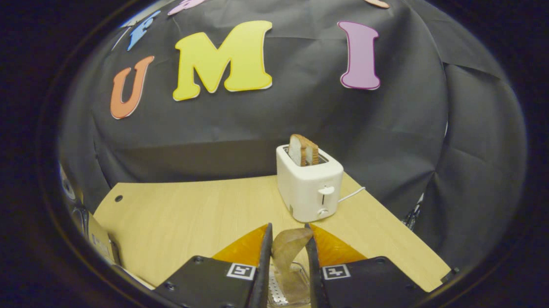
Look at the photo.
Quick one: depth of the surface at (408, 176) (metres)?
About 0.503 metres.

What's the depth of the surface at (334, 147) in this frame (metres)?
About 0.554 metres.

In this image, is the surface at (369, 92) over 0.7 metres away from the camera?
No.

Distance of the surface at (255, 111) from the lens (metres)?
About 0.476 metres.

